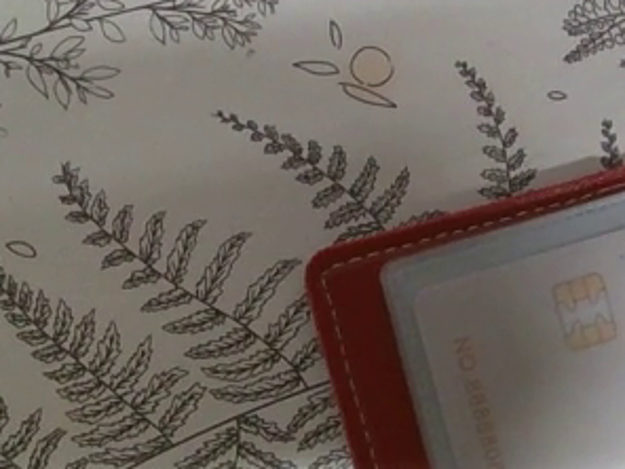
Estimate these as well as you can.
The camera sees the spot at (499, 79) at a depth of 5.6 in.
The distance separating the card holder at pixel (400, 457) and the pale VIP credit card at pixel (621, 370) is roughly 1.6 in.
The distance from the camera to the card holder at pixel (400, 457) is 5.6 in.
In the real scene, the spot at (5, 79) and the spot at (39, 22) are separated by 0.5 in, point to point.
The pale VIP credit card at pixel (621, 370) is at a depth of 5.5 in.
